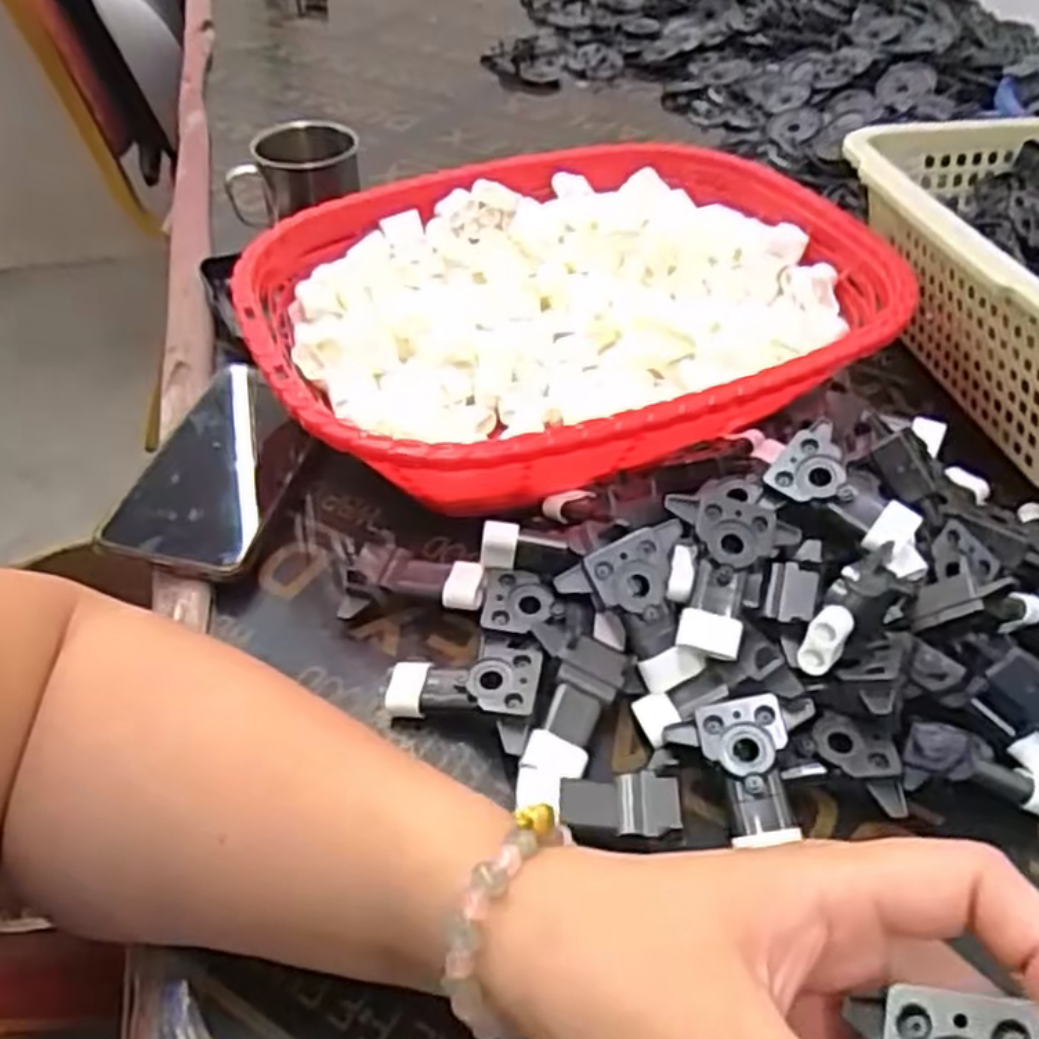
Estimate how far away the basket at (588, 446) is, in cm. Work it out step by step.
Edges: (286, 409), (871, 228)
Actual size: about 35.6 cm
Size in pixels = sqrt((871 - 286)^2 + (409 - 228)^2) = 612 px
Focal length: about 940 px
Distance from the camera = focal length * actual size / size in pixels = 940 * 35.6 / 612 = 54.7 cm
